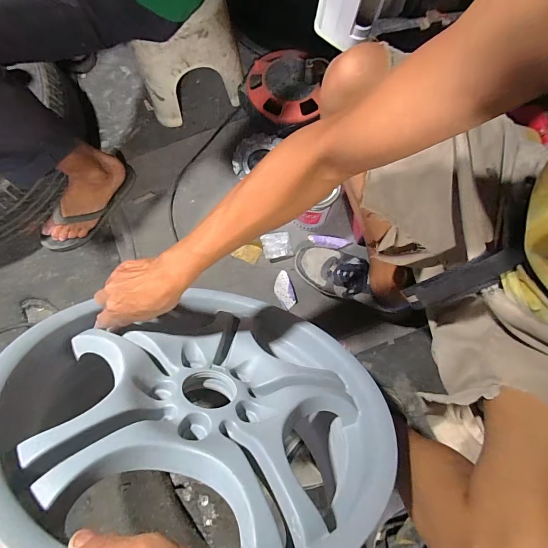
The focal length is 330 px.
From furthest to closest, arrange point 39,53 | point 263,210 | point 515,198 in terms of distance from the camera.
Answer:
point 39,53
point 515,198
point 263,210

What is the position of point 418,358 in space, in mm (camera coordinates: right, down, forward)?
(306, 178, 700)

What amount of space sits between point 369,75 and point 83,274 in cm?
69.6

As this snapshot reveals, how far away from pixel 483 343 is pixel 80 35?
73.0 centimetres

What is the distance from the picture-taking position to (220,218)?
0.377 m

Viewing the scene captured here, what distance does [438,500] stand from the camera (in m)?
0.309

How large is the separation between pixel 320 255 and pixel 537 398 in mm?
442

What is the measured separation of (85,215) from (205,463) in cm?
64.3

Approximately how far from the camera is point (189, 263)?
1.292ft

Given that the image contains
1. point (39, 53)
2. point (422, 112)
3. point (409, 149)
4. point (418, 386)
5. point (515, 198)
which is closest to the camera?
point (422, 112)

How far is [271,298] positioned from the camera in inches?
28.99

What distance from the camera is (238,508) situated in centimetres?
29.1

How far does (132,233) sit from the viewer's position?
76.6 centimetres

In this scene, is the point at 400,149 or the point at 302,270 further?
the point at 302,270

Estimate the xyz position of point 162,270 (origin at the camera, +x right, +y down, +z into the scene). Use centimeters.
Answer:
(-13.9, -0.4, 41.1)

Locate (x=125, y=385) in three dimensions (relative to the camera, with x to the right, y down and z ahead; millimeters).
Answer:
(-170, 129, 380)

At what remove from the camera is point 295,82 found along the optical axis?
748 millimetres

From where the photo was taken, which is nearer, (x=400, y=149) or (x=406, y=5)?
(x=400, y=149)

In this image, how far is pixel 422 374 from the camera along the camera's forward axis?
69.4 cm

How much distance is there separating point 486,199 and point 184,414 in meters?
0.451

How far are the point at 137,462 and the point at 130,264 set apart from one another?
237mm

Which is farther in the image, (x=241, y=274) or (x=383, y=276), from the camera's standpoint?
(x=241, y=274)

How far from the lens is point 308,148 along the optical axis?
33.6 centimetres
